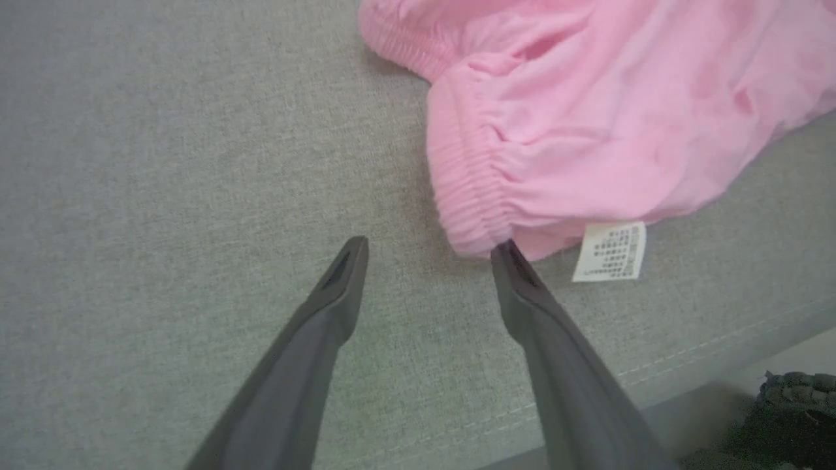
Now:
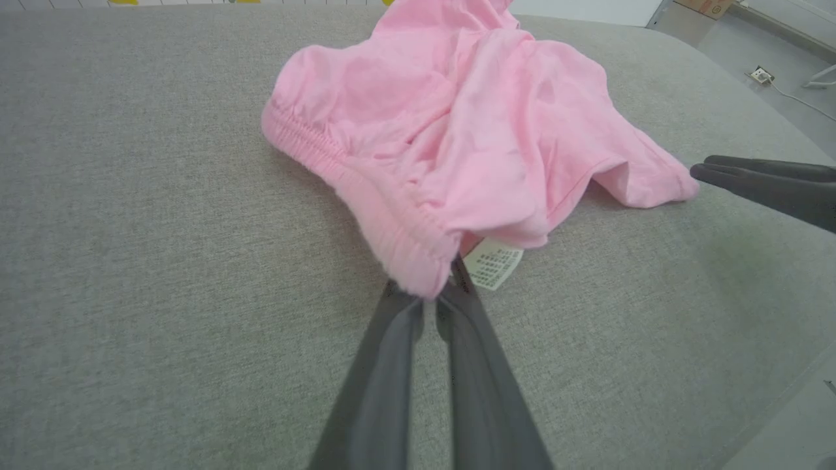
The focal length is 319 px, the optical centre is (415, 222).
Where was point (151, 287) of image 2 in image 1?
[322, 72]
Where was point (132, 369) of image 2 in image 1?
[317, 129]
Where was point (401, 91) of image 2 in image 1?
out of view
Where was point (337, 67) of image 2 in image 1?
out of view
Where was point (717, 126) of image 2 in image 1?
out of view
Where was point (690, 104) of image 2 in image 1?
out of view
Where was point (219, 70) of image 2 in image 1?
out of view
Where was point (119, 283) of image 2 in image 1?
[295, 69]
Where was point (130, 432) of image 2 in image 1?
[322, 173]
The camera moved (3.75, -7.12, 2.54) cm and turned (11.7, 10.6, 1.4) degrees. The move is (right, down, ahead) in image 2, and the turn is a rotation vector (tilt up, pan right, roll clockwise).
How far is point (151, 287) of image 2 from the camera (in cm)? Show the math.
Same point in image 1: (322, 72)
Lens distortion: small
With the camera's turn undone = (322, 72) rotated by (-11.7, -10.6, -1.4) degrees = (260, 141)
Disparity in y = 141 - 287 = -146 px
Pixels from centre = 141 - 222 = -81 px
Depth = (focal length * move down - pixels from centre * move ahead) / disparity = (319 * (-7.12) - (-81) * 2.54) / (-146) = (-2271.28 - (-205.74)) / (-146) = -2065.54 / (-146) = 14.1 cm
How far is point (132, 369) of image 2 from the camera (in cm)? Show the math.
Same point in image 1: (317, 129)
Lens distortion: too large to triangulate
Depth ≈ 12.2 cm
